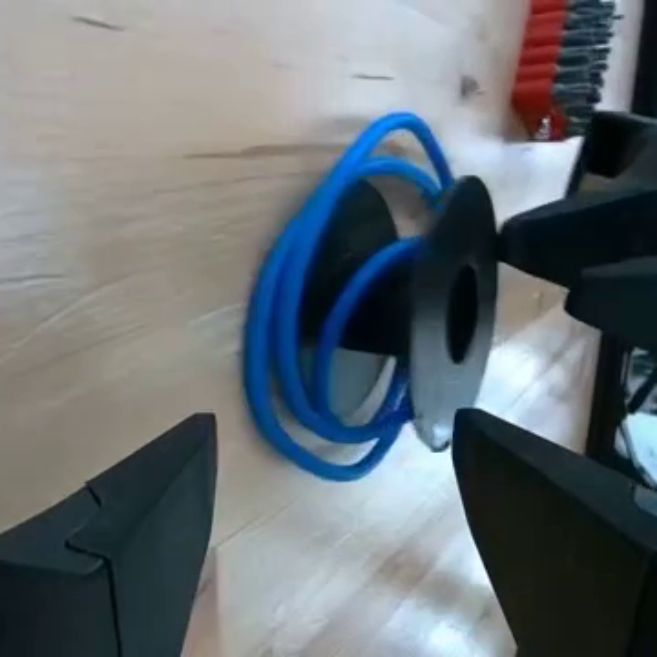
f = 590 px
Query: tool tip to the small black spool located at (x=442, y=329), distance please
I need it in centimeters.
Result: 5.5 centimeters
